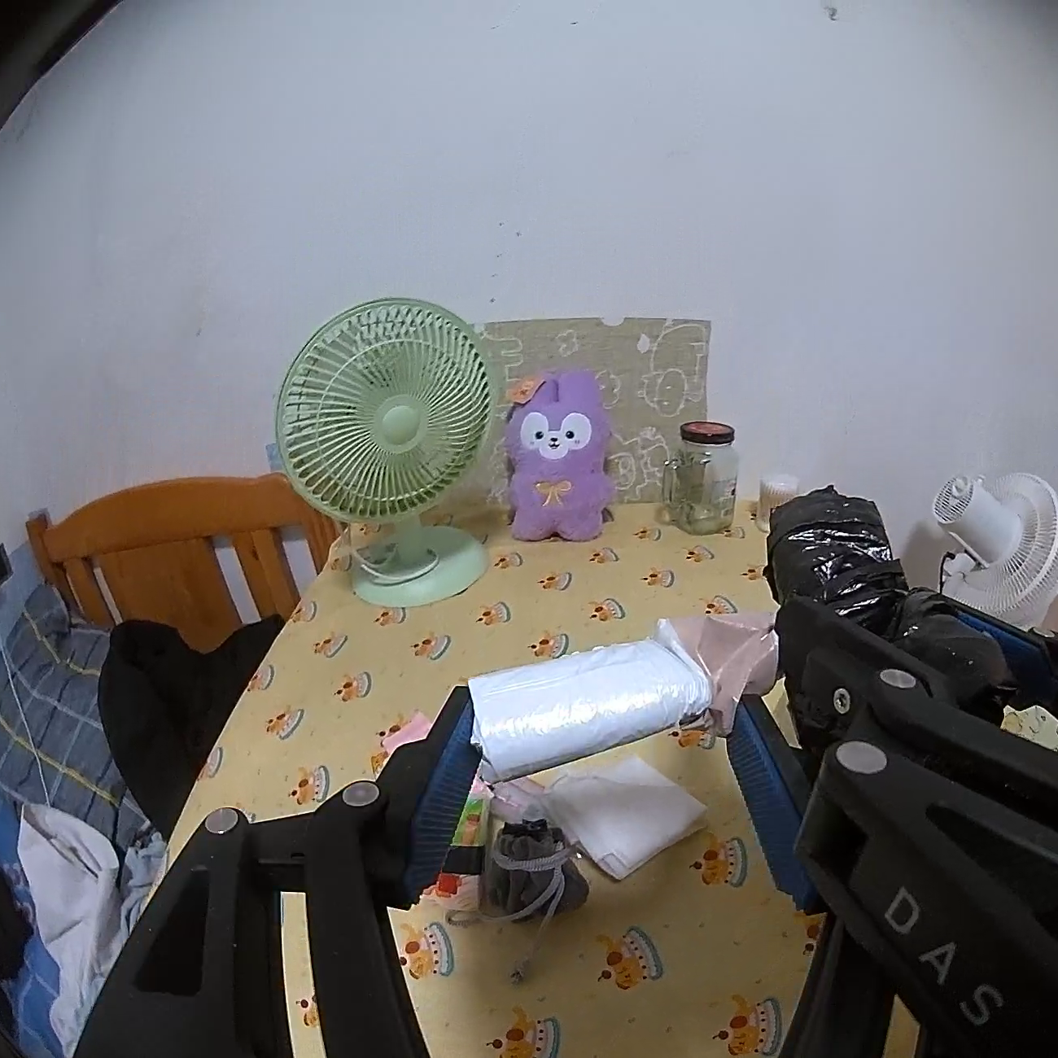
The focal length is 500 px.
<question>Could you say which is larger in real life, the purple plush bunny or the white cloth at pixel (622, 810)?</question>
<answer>The purple plush bunny.</answer>
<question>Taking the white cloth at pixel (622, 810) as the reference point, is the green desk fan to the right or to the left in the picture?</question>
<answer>Left.</answer>
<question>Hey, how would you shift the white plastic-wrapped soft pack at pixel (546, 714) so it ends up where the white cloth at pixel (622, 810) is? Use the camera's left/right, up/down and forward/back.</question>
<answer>Right 2.3 centimetres, down 10.7 centimetres, forward 16.1 centimetres.</answer>
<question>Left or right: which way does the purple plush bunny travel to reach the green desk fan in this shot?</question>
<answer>Left.</answer>
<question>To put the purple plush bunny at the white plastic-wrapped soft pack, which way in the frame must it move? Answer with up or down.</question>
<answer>Down.</answer>
